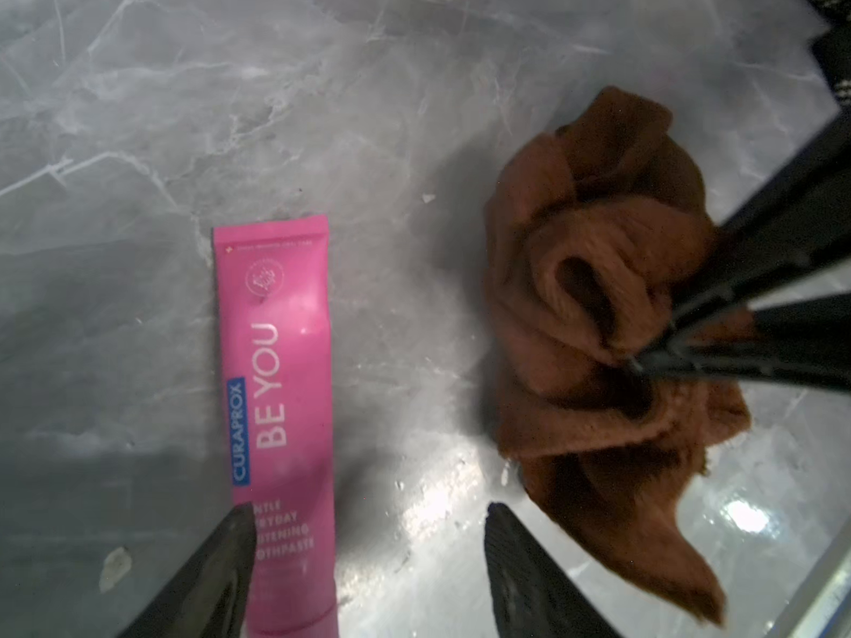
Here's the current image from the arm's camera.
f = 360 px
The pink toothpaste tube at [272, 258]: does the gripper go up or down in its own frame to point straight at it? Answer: up
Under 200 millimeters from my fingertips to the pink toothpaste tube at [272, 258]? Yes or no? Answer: yes
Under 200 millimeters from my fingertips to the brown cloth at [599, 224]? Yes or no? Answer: yes
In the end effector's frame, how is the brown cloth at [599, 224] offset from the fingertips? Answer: 59 millimeters to the right, 65 millimeters up and 35 millimeters forward
